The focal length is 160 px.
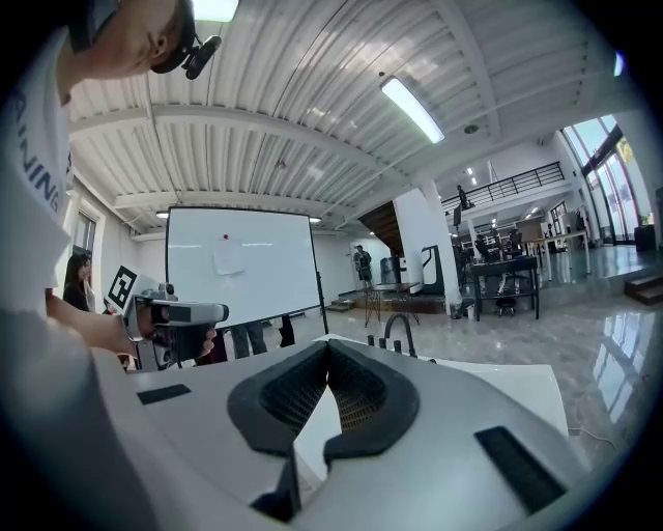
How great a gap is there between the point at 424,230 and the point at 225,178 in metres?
4.701

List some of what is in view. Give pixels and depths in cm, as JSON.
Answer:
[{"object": "faucet", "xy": [408, 332], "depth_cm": 75.9}]

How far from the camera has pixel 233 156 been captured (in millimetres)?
1769

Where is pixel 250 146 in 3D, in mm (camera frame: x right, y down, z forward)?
(-1067, -1554, 1703)

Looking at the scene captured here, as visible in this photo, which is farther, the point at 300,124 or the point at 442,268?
the point at 442,268

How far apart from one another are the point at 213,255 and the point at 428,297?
3649 millimetres

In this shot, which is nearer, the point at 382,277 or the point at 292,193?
the point at 292,193

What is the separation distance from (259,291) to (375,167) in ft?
8.360

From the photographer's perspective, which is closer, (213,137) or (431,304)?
(213,137)

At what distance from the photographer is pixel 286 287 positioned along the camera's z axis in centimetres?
129.8

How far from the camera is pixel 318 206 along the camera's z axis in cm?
370.7

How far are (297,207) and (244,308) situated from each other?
3.005m

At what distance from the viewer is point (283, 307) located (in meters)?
1.250

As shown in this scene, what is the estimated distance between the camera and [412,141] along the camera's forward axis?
76.65 inches

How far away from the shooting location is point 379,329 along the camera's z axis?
8.720 ft

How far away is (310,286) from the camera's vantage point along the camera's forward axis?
4.741ft

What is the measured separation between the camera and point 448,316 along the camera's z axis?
238.8cm

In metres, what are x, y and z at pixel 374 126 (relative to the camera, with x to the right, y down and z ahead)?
(0.601, -1.812, 1.662)
